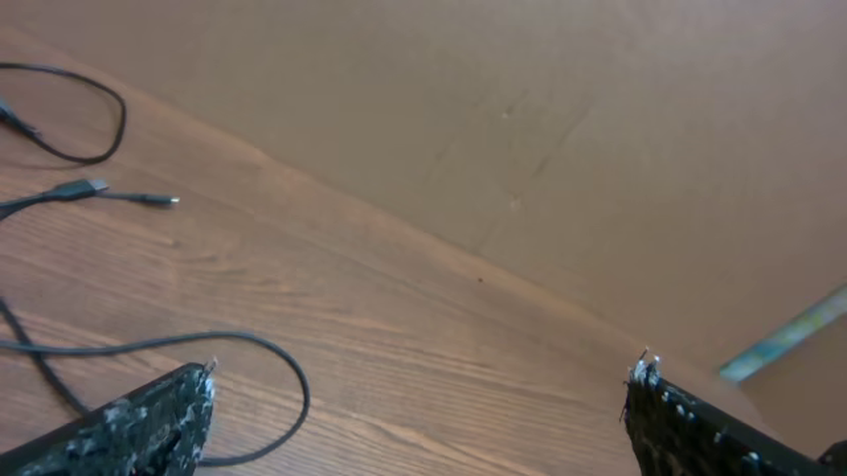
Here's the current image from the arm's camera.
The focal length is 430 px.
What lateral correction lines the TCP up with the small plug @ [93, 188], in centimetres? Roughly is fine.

Left by 30 centimetres.

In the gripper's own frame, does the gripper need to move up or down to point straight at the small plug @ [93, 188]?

Down.

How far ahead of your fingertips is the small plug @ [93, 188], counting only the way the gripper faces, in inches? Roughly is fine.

About 11 inches.

